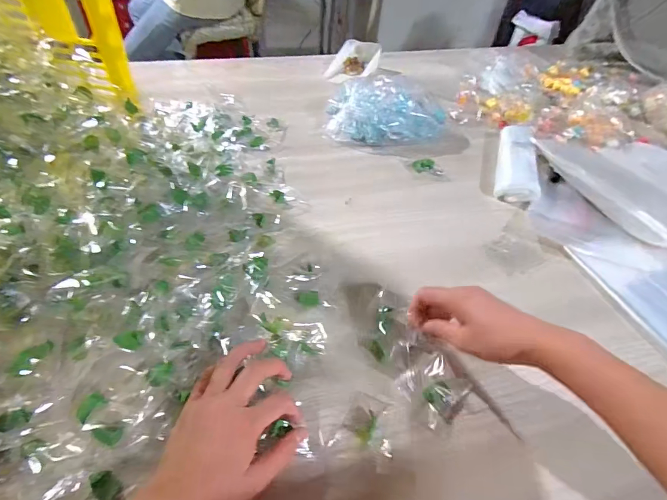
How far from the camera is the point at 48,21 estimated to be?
584 millimetres

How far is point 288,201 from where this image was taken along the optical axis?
60.5 centimetres

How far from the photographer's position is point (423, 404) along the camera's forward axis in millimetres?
389

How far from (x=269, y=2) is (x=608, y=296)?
2.183 m

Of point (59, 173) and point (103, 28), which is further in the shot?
point (103, 28)

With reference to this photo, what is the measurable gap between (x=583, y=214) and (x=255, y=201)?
1.681ft

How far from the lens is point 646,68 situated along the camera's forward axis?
98.4 cm

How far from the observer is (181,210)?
515mm

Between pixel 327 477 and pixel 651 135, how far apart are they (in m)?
0.868

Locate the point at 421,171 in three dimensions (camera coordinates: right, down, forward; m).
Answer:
(0.156, -0.141, 0.686)

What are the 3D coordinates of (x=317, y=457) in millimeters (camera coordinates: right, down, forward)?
(-15, 191, 346)

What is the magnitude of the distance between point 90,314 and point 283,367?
221 millimetres

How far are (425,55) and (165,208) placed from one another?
0.943 meters

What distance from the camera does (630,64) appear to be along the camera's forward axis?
3.363ft

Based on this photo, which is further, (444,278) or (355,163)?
(355,163)

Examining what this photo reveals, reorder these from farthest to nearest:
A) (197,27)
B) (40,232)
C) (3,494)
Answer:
1. (197,27)
2. (40,232)
3. (3,494)

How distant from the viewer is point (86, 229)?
0.438 m

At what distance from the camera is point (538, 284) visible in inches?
20.77

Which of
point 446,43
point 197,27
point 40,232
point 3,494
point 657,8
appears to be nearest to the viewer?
point 3,494

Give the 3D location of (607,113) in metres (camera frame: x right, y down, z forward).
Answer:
(0.556, -0.277, 0.804)

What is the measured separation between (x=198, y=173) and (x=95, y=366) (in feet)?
0.981

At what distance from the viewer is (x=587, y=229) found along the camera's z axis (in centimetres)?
58.9

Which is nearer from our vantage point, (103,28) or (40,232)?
(40,232)
